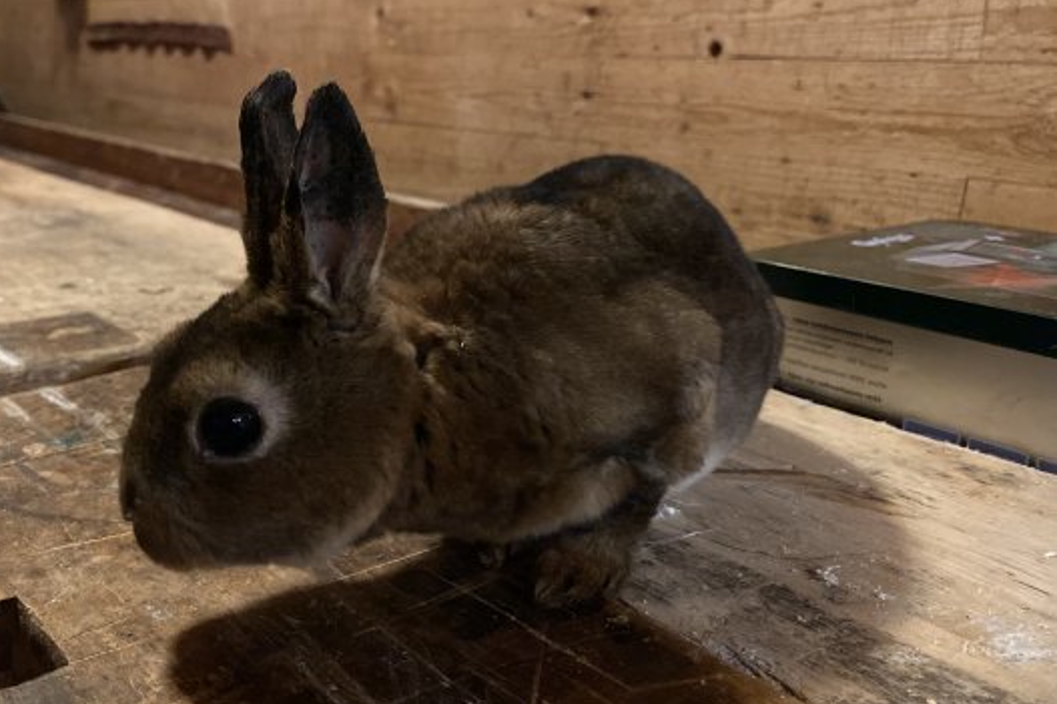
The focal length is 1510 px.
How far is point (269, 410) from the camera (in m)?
0.482
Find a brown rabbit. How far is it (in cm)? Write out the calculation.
Location: (448, 362)
Edges: (141, 398), (779, 325)
Apparent size = √((779 − 141)² + (398 − 325)²) = 642 px
Physical size ≈ 21.6 cm
Distance from the camera = focal length × physical size / apparent size = 1510 × 21.6 / 642 = 50.8 cm
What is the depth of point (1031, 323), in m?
0.666
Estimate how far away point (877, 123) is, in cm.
84.1
